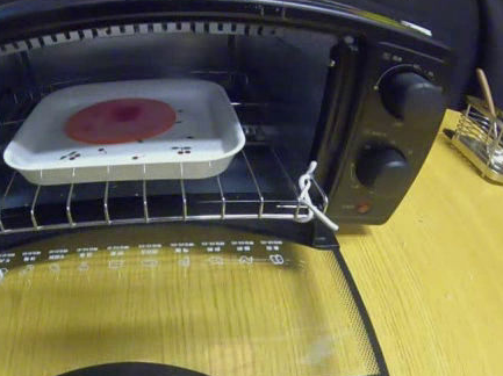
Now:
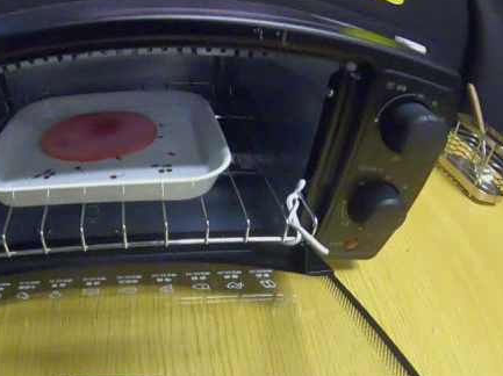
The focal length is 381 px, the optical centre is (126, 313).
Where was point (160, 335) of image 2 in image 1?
[179, 306]
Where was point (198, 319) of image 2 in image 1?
[215, 290]
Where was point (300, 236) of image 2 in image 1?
[311, 213]
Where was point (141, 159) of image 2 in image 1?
[161, 142]
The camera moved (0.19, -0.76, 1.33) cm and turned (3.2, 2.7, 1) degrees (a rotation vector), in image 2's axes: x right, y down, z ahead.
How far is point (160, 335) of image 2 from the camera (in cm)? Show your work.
In image 1: (179, 306)
Lens distortion: small
With the camera's turn undone = (179, 306) rotated by (-3.2, -2.7, -1) degrees = (161, 327)
Disparity in y = 327 - 335 = -8 px, too small to triangulate
Estimated depth: about 22.6 cm
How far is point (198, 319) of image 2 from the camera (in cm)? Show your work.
In image 1: (215, 290)
Lens distortion: small
With the camera's turn undone = (215, 290) rotated by (-3.2, -2.7, -1) degrees = (196, 310)
Disparity in y = 310 - 319 = -9 px, too small to triangulate
Estimated depth: about 23.0 cm
